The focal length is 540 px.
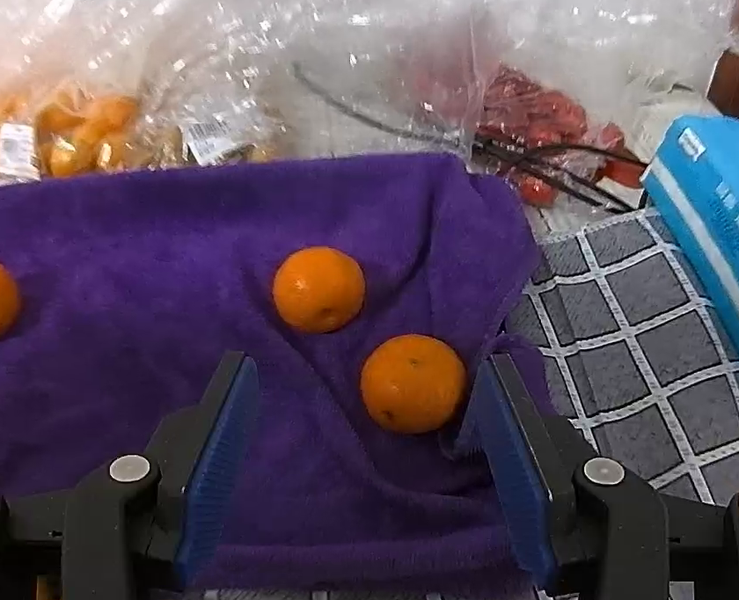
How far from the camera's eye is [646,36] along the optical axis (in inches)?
12.58

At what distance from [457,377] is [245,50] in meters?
0.209

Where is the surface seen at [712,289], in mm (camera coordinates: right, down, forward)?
(181, 0, 246)

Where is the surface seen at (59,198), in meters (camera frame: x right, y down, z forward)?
(-0.186, -0.056, 0.282)

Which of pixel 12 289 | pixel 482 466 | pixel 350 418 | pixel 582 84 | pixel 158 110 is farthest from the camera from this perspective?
pixel 582 84

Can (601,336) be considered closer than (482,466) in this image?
No

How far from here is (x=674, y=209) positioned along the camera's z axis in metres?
0.268

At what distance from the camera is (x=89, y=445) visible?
215mm

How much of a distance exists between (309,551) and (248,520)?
4.4 centimetres

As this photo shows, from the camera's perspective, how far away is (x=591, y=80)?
34.0 centimetres

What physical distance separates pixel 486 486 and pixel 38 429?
20.1cm

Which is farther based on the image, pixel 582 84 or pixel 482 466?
pixel 582 84

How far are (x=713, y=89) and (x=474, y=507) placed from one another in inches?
20.09

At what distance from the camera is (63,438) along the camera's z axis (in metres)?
0.216

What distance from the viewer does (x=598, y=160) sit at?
0.316m

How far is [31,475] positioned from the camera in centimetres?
20.3

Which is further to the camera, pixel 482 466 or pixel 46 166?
pixel 46 166

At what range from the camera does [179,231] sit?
0.957ft

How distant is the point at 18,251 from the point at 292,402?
7.91 inches

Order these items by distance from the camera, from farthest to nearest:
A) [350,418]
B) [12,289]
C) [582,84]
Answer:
1. [582,84]
2. [12,289]
3. [350,418]

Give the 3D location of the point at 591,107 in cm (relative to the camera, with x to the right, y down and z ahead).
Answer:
(15.2, -12.7, 33.0)

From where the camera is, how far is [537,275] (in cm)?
27.6

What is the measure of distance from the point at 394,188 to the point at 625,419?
16.6 centimetres
